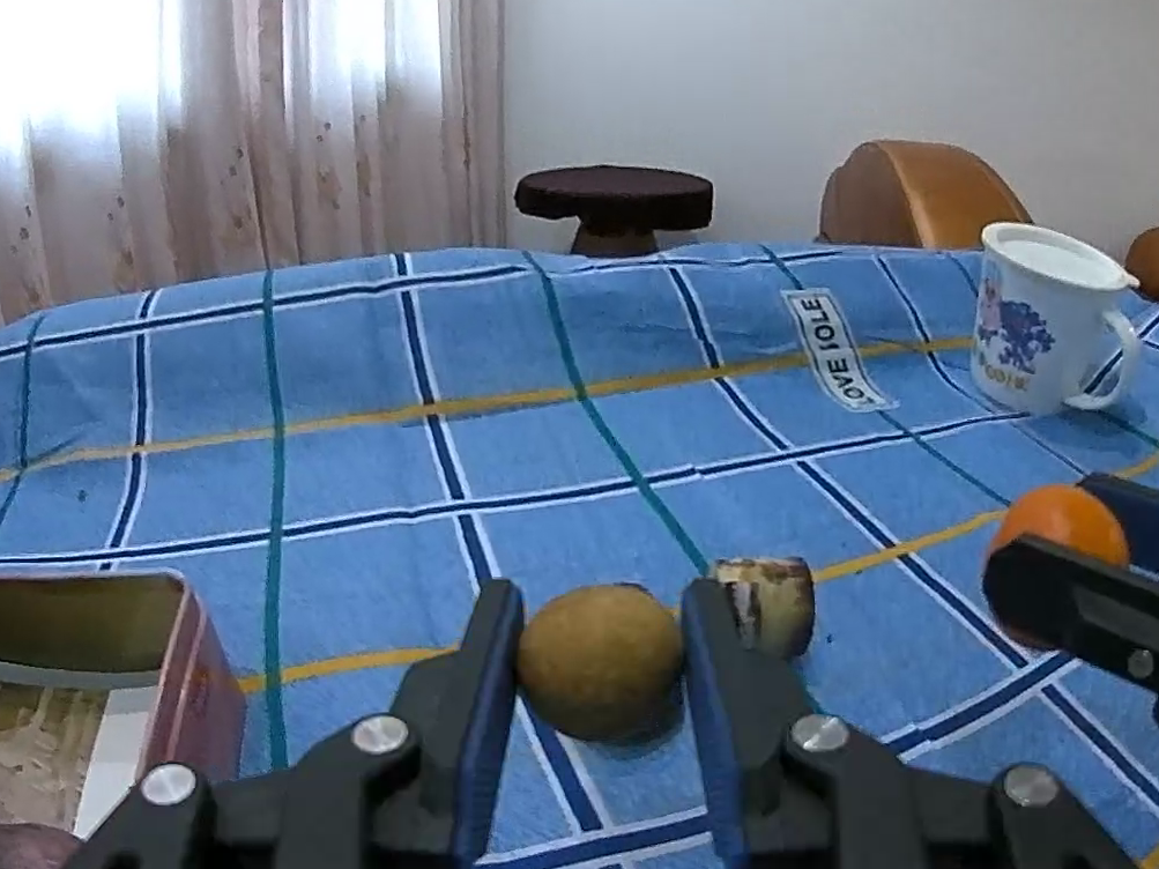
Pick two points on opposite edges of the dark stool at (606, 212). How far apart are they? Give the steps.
Physical size ~ 57.1 cm
Endpoints: (519, 212), (712, 212)
Apparent size = 712 - 519 = 193 px
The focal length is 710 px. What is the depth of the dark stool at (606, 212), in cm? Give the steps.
Depth = focal length * physical size / apparent size = 710 * 57.1 / 193 = 210.1 cm
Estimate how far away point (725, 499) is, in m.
0.29
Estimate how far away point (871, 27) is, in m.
2.04
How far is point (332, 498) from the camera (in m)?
0.28
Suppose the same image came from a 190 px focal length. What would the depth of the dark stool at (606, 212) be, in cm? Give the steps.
Depth = focal length * physical size / apparent size = 190 * 57.1 / 193 = 56.2 cm
